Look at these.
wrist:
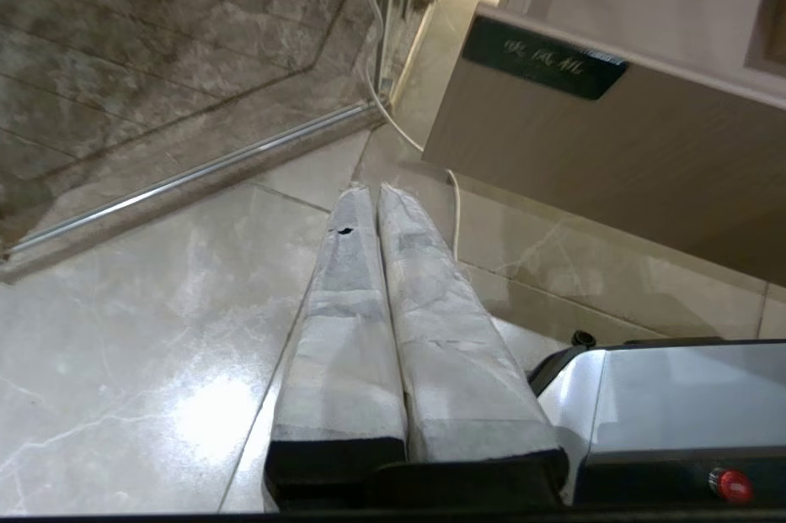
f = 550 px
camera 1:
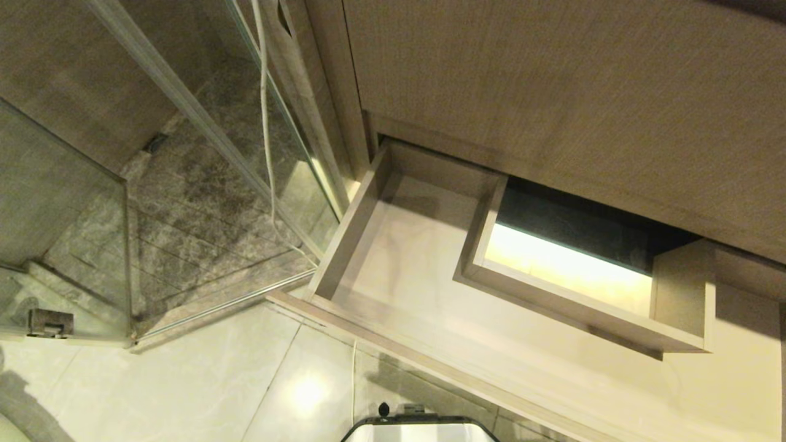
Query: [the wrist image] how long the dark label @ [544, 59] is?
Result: Around 9.8 cm
